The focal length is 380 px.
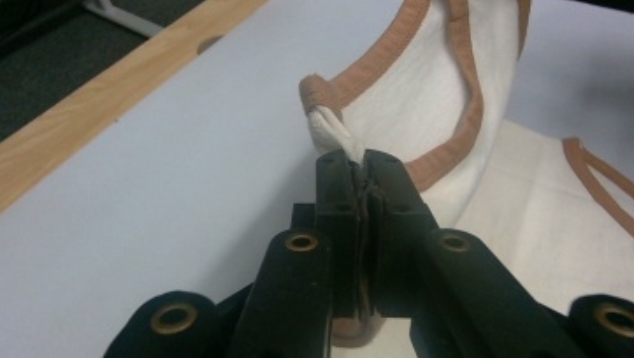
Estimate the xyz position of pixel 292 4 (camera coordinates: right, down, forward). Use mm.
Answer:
(-29, -210, 453)

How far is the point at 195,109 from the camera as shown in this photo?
34.5 cm

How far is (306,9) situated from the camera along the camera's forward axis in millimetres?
444

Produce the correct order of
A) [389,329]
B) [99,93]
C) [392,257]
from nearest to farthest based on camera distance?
[392,257]
[389,329]
[99,93]

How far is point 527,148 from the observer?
304 mm

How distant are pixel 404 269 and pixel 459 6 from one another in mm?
142

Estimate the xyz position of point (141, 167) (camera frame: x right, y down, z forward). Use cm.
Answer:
(-14.1, -0.9, 30.7)

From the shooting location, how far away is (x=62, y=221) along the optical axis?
0.918ft

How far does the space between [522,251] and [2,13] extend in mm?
2268

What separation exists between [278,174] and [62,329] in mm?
170

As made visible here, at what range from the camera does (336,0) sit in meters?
0.453

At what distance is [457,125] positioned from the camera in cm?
16.2

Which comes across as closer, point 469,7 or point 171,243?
point 469,7

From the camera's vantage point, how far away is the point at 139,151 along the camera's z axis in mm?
317

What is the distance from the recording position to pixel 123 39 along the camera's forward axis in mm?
1569

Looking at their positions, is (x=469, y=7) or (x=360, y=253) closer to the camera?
(x=360, y=253)

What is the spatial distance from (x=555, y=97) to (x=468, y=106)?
235 millimetres

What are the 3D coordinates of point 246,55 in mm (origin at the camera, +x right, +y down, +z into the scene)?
(-73, -129, 394)

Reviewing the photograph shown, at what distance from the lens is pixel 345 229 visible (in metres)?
0.081

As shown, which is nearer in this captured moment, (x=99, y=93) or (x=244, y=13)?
(x=99, y=93)

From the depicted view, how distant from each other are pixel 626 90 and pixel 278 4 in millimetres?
372

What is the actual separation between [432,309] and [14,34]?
2126mm

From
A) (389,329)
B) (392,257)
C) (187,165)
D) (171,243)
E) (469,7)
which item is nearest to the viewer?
(392,257)
